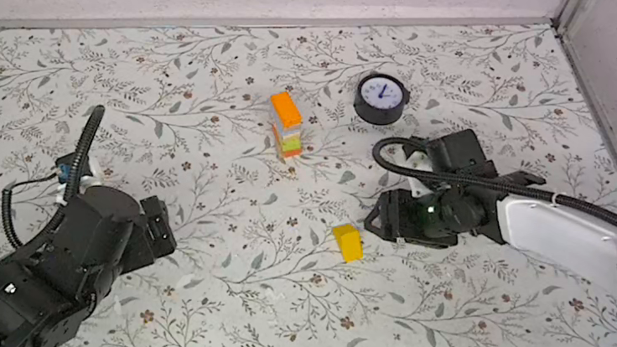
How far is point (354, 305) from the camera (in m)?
0.884
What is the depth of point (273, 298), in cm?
89.1
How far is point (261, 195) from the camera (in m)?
0.999
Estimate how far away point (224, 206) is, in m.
0.985
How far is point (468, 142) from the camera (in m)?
0.754
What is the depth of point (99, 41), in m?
1.216
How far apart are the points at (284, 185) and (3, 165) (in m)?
0.463
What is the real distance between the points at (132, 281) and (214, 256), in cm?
12.3
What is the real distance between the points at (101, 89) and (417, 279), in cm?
62.3
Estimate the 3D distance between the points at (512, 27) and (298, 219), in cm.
61.9
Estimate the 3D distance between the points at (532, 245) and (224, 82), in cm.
64.0
